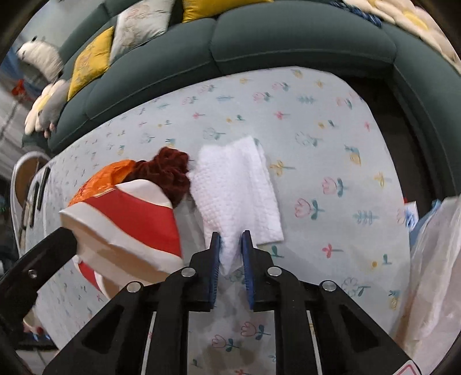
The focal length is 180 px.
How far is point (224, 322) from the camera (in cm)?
11.9
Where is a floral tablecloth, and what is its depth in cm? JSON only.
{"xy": [331, 150], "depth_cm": 14.1}
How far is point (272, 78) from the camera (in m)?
0.191
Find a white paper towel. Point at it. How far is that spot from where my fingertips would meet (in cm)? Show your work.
Where the fingertips would meet: at (233, 243), depth ≈ 12.9 cm
White paper towel: at (233, 184), depth ≈ 13.1 cm
Ahead = object depth − fingertip depth = 13.1 − 12.9 = 0.2 cm
Right of the fingertips ≈ 0.0 cm
Down from the fingertips ≈ -4.3 cm
Distance = √(ahead² + right² + down²) = √(0.2² + 0.0² + (-4.3)²) = 4.3 cm
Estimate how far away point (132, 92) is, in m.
0.550
